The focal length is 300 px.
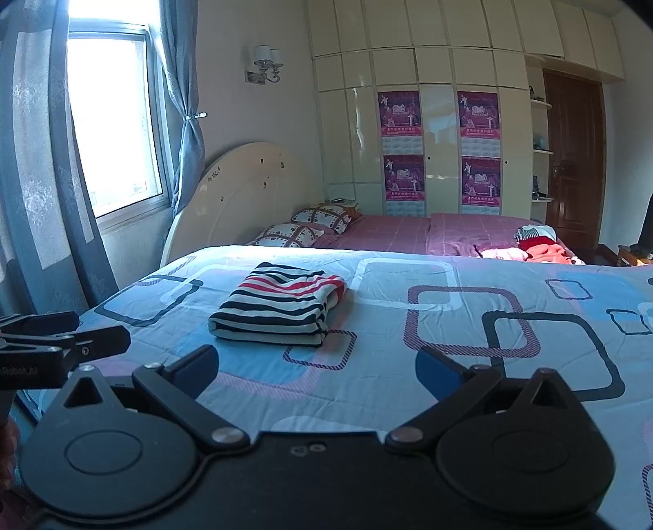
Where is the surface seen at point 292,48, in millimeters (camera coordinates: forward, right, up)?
(2155, -257, 2075)

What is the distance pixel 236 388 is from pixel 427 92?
2.92 meters

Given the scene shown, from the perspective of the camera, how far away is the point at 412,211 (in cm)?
291.5

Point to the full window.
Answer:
(112,122)

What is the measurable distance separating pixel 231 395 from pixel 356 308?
31.9cm

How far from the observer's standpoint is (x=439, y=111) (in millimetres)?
2381

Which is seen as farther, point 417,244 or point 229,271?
point 417,244

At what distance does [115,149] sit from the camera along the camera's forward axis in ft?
3.45

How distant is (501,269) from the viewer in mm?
723

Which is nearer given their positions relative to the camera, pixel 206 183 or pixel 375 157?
pixel 206 183

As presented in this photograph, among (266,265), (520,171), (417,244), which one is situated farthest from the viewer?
(520,171)

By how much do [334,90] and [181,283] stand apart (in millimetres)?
2652

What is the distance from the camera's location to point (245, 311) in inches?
22.49

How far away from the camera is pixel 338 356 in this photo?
1.656 ft

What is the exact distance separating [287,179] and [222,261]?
1.46 metres

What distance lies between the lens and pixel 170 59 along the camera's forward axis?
1.04 metres

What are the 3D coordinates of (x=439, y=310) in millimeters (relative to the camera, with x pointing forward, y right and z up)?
(601, 247, -65)

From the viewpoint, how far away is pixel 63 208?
71.9cm
